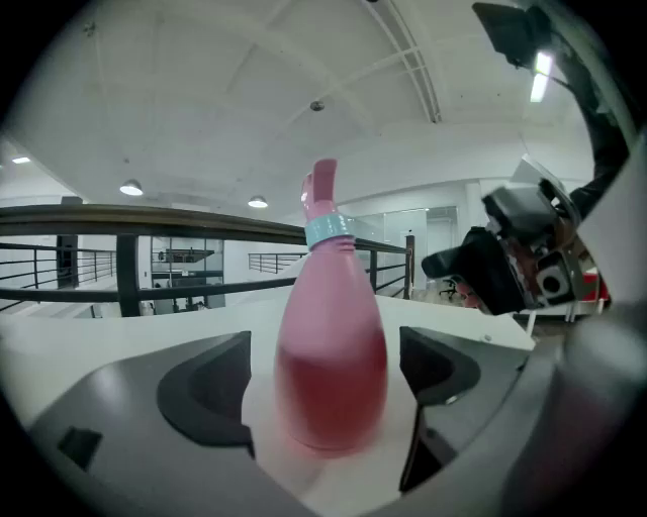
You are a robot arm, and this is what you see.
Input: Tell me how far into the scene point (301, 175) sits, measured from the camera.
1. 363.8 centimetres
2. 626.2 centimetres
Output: 1
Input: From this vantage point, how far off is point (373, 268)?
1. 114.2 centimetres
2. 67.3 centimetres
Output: 1
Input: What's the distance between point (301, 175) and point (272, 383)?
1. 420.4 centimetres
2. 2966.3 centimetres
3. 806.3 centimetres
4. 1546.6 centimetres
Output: 1
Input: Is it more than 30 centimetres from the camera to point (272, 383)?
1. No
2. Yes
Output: 1
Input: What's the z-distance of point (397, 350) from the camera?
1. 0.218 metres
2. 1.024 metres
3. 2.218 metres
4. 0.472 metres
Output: 1
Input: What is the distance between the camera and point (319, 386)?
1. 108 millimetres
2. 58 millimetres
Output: 2
